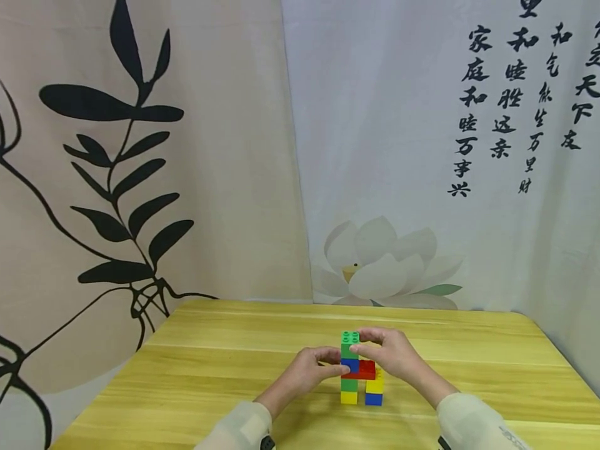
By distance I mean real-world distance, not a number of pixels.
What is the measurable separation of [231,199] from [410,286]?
0.53 metres

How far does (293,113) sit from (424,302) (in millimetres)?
647

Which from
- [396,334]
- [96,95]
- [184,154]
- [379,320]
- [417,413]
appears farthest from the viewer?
[379,320]

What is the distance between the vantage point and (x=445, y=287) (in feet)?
2.57

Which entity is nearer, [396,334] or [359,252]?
[396,334]

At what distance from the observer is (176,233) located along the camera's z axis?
2.635ft

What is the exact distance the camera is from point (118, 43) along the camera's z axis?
0.60 m

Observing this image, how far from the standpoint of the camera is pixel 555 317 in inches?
25.74

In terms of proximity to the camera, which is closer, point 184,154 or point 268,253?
point 184,154

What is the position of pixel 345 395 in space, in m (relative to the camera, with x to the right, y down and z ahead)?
(0.087, 0.360, 0.562)

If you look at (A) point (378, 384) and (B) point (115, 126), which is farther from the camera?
(B) point (115, 126)

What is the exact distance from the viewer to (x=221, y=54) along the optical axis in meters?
0.58

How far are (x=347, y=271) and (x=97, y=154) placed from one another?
623 mm

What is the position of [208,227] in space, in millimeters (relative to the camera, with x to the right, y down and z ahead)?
(-228, 6, 791)

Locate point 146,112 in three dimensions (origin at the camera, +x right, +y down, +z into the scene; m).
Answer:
(-0.313, -0.259, 0.664)

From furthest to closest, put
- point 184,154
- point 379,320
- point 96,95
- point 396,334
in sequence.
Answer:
point 379,320, point 184,154, point 96,95, point 396,334

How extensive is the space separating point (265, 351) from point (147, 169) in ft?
1.74

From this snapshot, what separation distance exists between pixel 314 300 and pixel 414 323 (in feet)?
0.93

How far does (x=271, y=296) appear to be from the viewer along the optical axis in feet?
2.89

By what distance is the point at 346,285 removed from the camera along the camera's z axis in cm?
82.0

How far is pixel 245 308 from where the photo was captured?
2.817ft

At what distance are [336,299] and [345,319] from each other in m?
0.07

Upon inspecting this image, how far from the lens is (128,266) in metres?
0.70
